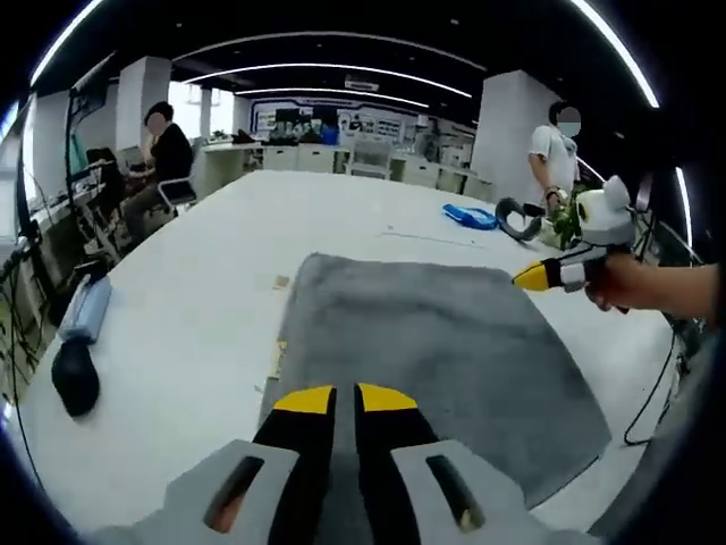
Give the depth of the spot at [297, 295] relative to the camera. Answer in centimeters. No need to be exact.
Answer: ~27 cm
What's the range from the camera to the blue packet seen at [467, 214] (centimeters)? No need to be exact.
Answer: ~59 cm
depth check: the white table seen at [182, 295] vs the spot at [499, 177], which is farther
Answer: the spot at [499, 177]
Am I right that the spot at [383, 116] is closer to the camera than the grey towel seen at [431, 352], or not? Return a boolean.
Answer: false
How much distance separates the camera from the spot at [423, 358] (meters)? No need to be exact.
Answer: ~0.21 m
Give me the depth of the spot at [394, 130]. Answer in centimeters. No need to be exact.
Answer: ~526 cm
